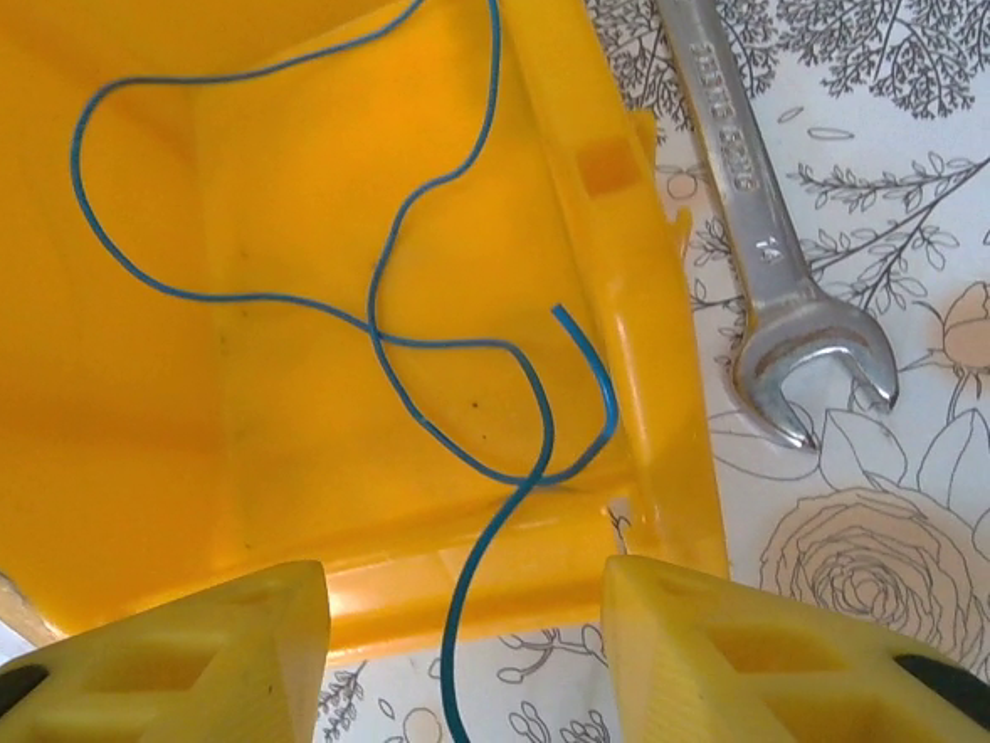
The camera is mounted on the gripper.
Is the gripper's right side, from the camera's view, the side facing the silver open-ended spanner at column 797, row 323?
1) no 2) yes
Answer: 2)
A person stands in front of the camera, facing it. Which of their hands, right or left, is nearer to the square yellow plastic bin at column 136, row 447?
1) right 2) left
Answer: 1)
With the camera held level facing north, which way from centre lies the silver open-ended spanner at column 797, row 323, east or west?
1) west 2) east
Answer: 2)
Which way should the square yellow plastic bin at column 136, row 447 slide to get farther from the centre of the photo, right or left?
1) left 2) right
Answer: 1)
